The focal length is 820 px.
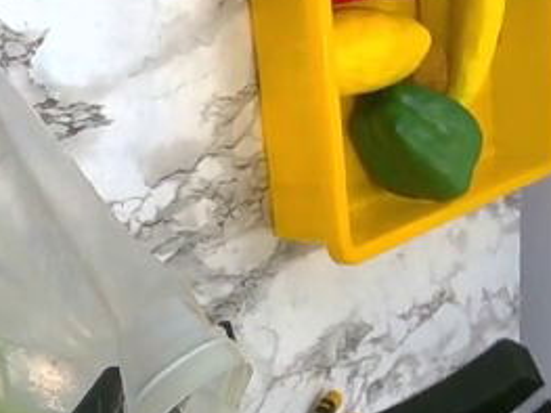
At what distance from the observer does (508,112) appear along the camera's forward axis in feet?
2.618

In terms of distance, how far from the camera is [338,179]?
50.0cm

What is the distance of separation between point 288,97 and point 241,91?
0.097 feet

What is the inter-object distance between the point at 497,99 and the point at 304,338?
1.121 ft

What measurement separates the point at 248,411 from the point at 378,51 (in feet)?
0.797

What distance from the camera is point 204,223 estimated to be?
19.47 inches

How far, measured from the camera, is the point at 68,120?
411mm

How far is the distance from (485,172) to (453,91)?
11.5 cm

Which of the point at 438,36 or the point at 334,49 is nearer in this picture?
the point at 334,49

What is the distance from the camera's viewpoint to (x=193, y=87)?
487 mm

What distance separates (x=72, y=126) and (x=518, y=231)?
0.589 meters

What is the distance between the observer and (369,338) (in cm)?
65.2

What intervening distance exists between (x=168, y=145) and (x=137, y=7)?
0.076 metres

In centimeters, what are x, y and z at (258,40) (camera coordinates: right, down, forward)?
(-1.2, -10.1, 52.5)

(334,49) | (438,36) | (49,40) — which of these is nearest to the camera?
(49,40)

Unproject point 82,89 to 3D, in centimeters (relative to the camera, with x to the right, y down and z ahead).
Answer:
(-9.9, -6.0, 41.9)

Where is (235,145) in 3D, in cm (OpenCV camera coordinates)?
(-2.6, -3.7, 51.8)

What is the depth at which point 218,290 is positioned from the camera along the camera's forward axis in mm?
506

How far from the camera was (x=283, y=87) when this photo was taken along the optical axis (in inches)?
20.30

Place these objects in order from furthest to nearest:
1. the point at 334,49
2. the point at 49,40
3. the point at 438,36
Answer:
the point at 438,36 → the point at 334,49 → the point at 49,40

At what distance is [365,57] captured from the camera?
0.528m

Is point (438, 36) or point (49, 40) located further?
point (438, 36)
